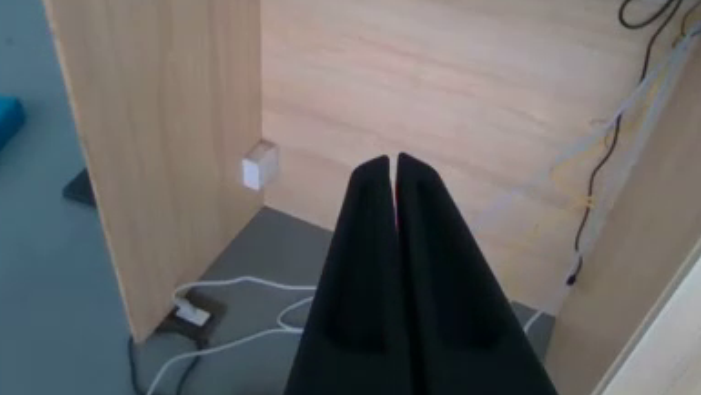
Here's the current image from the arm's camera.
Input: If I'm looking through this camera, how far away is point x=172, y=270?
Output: 1190 mm.
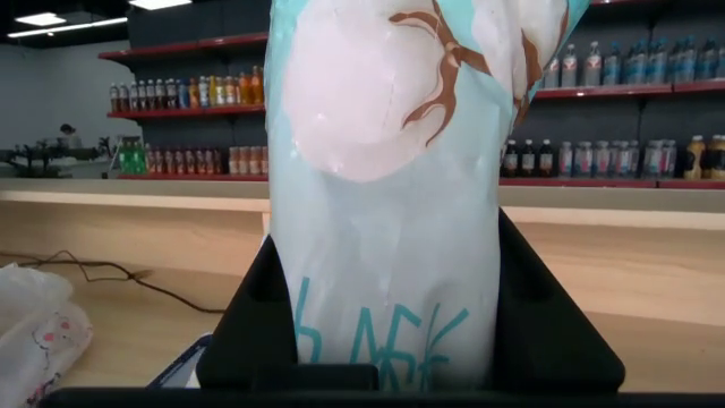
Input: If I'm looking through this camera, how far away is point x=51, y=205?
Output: 717 mm.
